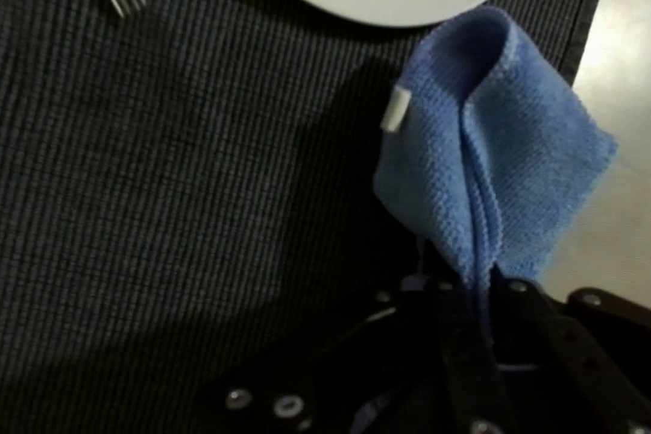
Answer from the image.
the blue cloth aperture needed = 7.1cm
the dark grey ribbed placemat camera distance = 16.0cm
camera-to-blue cloth distance = 14.5cm
